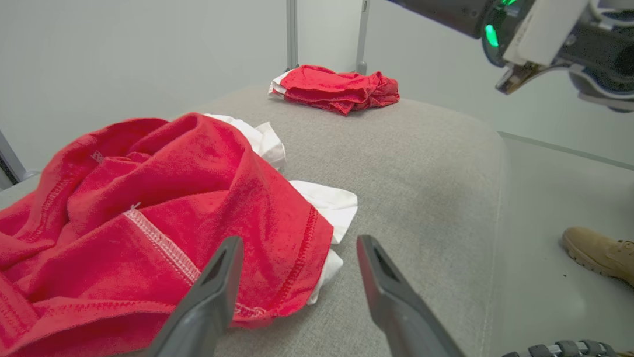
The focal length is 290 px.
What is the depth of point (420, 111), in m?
0.51
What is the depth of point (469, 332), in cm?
18.9
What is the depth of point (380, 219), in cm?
27.1
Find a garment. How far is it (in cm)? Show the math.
Location: (341, 92)
Opposite edges: (332, 110), (335, 73)
Apparent size = sqrt((335 - 332)^2 + (110 - 73)^2) = 37 px
True size: about 6.0 cm
Distance = focal length * true size / apparent size = 290 * 6.0 / 37 = 47.0 cm
